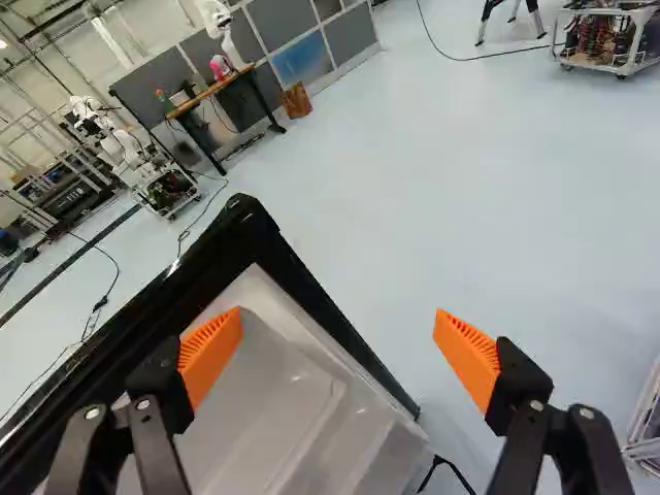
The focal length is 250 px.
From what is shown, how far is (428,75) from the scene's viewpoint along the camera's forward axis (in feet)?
8.007

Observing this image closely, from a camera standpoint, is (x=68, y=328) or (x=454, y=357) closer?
(x=454, y=357)

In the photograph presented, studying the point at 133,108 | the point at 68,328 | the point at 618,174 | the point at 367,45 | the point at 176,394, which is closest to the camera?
the point at 176,394

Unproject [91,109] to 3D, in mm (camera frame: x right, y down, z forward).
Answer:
(-1922, -1153, 1810)

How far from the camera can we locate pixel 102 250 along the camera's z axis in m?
2.811

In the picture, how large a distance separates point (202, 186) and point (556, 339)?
10.947 feet

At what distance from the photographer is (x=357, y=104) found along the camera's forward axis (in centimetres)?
267.0

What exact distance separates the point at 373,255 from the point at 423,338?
471 mm

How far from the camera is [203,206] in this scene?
2.479m

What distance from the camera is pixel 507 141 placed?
4.556 feet

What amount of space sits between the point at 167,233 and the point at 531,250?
9.292 feet

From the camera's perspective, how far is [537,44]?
2009 mm

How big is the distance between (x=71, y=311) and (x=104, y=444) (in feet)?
10.072

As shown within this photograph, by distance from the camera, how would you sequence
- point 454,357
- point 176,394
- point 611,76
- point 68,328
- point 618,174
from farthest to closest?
1. point 68,328
2. point 611,76
3. point 618,174
4. point 454,357
5. point 176,394

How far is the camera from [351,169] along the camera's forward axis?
1.834 m

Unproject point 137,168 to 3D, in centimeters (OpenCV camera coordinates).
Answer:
(-187.1, -83.5, 222.4)

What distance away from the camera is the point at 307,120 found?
2.989 meters

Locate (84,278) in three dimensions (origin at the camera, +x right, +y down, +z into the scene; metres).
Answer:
(-2.661, 0.204, 2.481)

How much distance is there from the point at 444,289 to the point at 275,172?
6.426 feet

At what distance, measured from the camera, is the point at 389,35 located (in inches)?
161.22

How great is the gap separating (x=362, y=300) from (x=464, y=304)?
397 millimetres

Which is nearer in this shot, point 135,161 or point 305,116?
point 135,161

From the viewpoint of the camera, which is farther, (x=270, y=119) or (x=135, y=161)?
(x=270, y=119)
